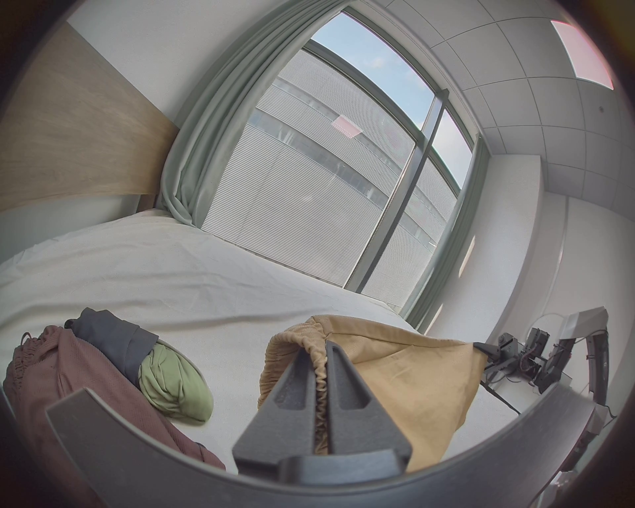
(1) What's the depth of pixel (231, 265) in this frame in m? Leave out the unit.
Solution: 0.71
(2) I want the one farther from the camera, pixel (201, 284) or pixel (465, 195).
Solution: pixel (465, 195)
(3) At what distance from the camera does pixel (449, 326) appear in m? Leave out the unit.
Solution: 1.56
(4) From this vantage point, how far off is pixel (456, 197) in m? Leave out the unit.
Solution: 1.71
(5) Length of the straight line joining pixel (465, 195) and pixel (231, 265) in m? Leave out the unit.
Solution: 2.35
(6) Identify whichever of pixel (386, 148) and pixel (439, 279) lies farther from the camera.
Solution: pixel (439, 279)
